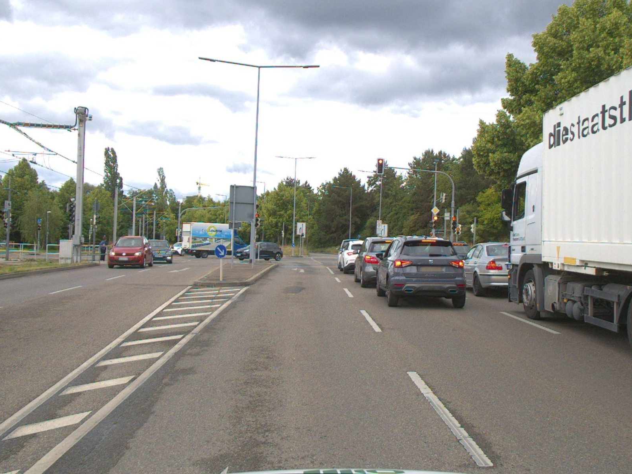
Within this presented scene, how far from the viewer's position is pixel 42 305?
542 inches

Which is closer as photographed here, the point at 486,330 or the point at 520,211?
the point at 486,330

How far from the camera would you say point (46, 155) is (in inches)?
1347

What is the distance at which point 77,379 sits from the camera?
22.5 ft

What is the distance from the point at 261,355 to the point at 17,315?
20.3ft

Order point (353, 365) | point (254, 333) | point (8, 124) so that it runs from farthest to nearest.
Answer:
point (8, 124) > point (254, 333) > point (353, 365)

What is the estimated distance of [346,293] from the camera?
17.7 meters

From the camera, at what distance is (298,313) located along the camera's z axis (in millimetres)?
12781

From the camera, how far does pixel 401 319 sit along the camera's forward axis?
1191 centimetres

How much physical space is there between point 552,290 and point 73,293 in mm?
11900

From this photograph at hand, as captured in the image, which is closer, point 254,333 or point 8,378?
point 8,378

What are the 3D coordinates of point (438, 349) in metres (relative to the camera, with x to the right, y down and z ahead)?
(1.68, 1.47, 8.73)

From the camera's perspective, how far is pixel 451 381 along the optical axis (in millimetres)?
6935

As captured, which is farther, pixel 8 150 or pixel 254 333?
pixel 8 150

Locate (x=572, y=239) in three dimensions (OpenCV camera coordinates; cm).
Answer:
(418, 3, 1037)

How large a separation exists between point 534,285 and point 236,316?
576 centimetres

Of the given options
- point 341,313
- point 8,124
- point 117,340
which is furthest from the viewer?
point 8,124

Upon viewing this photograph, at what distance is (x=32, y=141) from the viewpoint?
34.3 metres

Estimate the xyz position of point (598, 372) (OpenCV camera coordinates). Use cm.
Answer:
(328, 150, 739)

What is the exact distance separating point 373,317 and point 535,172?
13.6 ft

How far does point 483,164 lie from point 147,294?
1857 cm

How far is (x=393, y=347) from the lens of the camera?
354 inches

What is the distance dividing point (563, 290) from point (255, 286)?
11.0 metres
